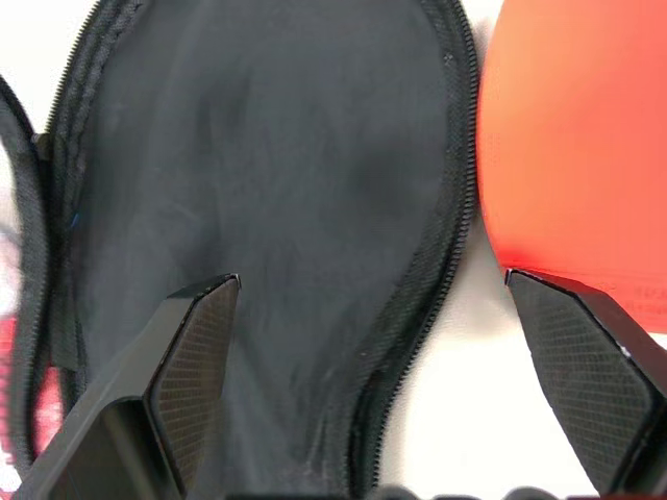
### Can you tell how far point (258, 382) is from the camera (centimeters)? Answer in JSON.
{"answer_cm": 14.4}

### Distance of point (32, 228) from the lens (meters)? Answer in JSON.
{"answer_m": 0.184}

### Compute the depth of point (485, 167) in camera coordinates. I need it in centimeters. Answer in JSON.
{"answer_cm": 11.6}

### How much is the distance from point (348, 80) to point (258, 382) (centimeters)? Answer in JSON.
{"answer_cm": 11.2}

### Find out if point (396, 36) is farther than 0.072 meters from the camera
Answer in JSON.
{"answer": true}

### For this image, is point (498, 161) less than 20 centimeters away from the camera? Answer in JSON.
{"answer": true}

